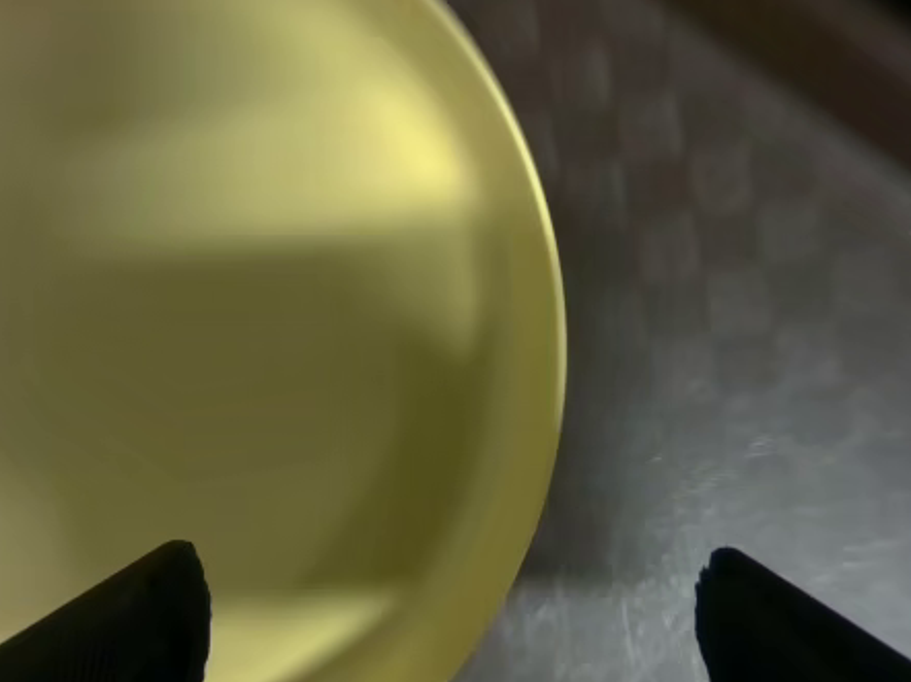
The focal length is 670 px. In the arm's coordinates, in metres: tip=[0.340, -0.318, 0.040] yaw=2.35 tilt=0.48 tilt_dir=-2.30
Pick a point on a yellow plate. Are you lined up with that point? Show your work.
Yellow plate: pixel (174, 287)
Spot straight below the gripper: (455, 512)
Error right in the image ~ -0.060 m
Error up in the image ~ 0.046 m
Image right, in the arm's axes = (cos(yaw), sin(yaw)) = (cos(2.35), sin(2.35)) = (-0.703, 0.711)
Image up, in the arm's axes = (-sin(yaw), cos(yaw)) = (-0.711, -0.703)
Move = error right * image right + error up * image up = -0.060 * (-0.703, 0.711) + 0.046 * (-0.711, -0.703) = (0.009, -0.075) m
Goal = tip + move = (0.340, -0.318) + (0.009, -0.075) = (0.349, -0.393) m
Distance to move = sqrt(0.009**2 + (-0.075)**2) = 0.076 m
Lined up (within 0.02 m)? 0.076 >= 0.02, so no
